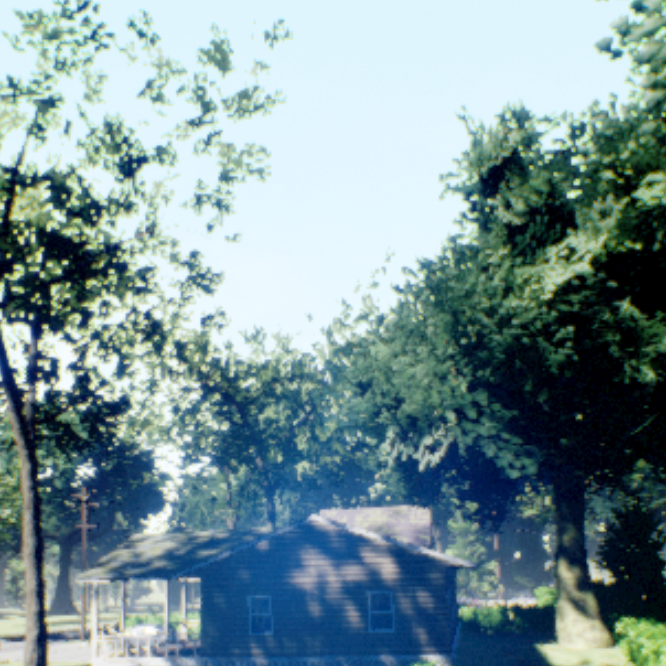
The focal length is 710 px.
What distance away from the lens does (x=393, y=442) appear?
35898 mm

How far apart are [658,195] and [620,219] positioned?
55.2 inches

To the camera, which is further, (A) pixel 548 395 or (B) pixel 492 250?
(B) pixel 492 250

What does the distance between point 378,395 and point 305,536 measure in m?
9.30

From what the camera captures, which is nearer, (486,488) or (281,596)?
(281,596)

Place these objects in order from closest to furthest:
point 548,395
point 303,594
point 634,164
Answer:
1. point 303,594
2. point 634,164
3. point 548,395

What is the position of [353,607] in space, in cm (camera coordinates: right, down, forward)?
(83, 1114, 2681)

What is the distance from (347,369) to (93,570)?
15.3 meters

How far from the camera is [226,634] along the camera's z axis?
27.4m

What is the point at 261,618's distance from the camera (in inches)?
1382

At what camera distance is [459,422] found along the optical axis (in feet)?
109

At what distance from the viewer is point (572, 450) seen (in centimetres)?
2976

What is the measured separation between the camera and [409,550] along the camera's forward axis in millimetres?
27209

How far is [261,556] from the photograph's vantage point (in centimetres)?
2820

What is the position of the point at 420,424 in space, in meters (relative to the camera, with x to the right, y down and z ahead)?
(4.09, 4.64, 33.44)

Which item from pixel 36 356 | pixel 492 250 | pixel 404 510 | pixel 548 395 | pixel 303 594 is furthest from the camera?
pixel 404 510

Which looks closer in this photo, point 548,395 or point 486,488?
point 548,395

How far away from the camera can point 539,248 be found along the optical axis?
33613 millimetres

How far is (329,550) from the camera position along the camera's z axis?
27.8m

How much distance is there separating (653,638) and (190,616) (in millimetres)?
40161

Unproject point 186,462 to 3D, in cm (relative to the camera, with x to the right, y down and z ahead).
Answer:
(-1227, 1111, 5722)

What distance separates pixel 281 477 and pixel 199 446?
22.1 feet

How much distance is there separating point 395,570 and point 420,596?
1.39 m
